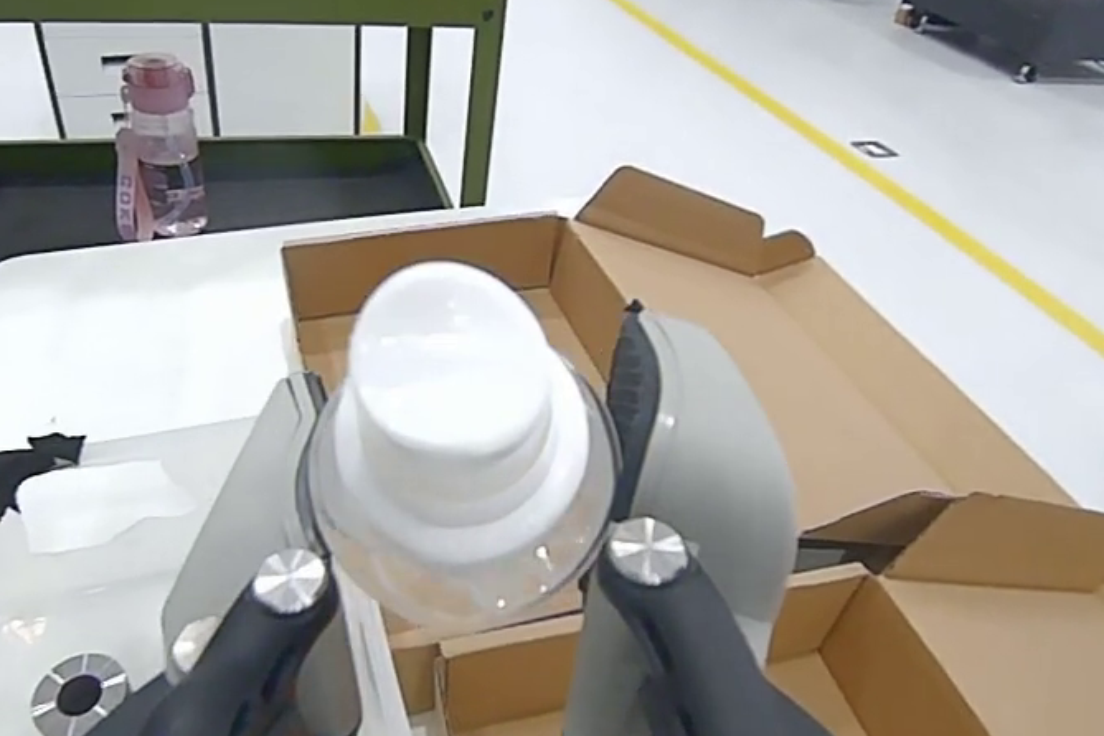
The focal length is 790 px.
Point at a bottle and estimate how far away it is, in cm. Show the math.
Pixel: (160, 195)
Edge pixels: (116, 147), (198, 147)
Span in the image = 198 - 116 = 82 px
True span ≈ 9.3 cm
Distance = focal length × true span / span in the image = 790 × 9.3 / 82 = 89.6 cm
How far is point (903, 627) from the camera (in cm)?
35.2
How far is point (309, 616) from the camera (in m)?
0.085
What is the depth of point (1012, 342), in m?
1.659
